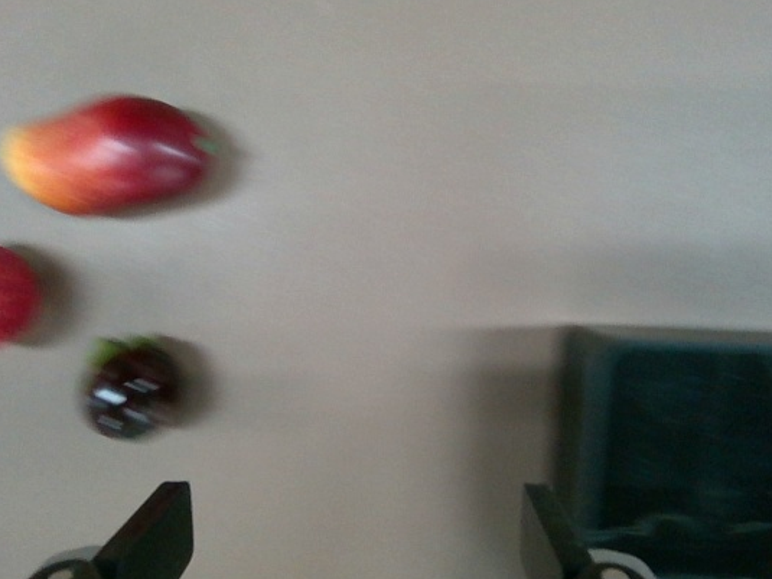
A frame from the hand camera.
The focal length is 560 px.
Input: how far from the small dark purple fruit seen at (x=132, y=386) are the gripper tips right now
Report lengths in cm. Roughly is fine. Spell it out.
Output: Twenty-two centimetres
